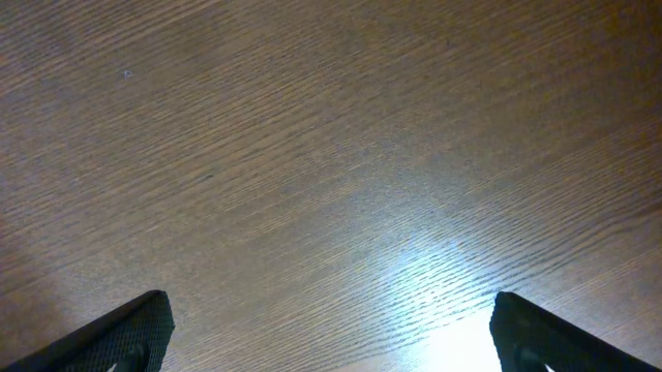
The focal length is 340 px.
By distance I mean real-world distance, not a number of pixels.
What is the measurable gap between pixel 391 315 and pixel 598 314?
0.607 ft

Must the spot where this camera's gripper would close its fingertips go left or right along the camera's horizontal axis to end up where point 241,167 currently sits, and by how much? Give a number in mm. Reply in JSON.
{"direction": "left", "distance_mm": 56}

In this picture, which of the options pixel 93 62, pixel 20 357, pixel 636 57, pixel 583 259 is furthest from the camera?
pixel 583 259

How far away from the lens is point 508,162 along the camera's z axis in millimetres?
244

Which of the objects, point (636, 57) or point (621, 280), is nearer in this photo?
point (636, 57)

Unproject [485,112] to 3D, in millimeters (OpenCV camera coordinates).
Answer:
(111, -51, 234)

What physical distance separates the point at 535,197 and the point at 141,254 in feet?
0.93

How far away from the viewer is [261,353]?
9.63 inches

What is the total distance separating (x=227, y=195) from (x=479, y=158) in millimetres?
178

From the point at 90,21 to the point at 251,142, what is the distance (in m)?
0.11

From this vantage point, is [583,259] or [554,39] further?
[583,259]

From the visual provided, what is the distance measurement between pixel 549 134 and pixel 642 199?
0.10 meters

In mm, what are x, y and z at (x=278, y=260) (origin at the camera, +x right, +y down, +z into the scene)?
(-34, 53, 233)

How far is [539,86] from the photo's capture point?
9.32 inches

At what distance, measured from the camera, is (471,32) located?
0.22 metres

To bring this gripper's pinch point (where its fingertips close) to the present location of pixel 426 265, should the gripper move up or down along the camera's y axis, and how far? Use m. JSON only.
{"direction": "down", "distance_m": 0.025}

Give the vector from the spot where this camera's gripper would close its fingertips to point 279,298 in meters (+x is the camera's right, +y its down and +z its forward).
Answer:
(-0.034, 0.046, 0.144)

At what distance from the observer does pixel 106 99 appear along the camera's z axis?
0.20 meters

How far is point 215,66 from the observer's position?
0.20 metres

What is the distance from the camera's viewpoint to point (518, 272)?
10.37 inches

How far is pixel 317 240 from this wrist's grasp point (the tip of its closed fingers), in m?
0.14

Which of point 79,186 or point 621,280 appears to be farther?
point 621,280

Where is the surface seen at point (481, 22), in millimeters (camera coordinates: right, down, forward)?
(102, -109, 222)

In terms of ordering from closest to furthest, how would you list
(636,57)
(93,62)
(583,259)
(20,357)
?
(93,62), (20,357), (636,57), (583,259)

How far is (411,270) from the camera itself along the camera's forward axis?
24.9 centimetres

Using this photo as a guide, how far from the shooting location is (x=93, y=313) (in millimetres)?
221

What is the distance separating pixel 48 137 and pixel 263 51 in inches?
5.45
